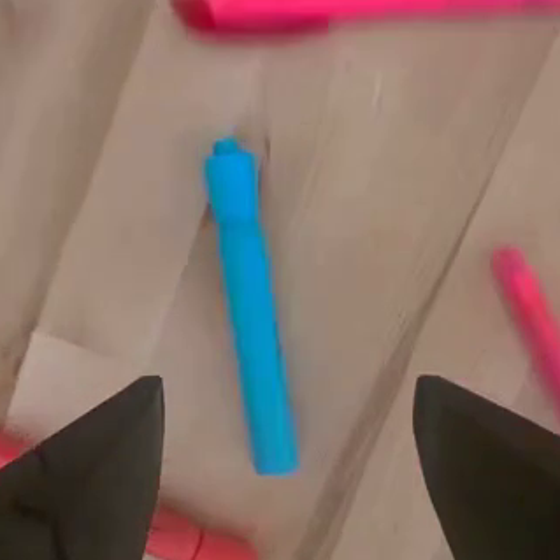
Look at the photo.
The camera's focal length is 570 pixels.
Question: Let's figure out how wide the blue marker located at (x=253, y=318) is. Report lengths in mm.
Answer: 16

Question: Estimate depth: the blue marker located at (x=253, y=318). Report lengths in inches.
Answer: 7.9

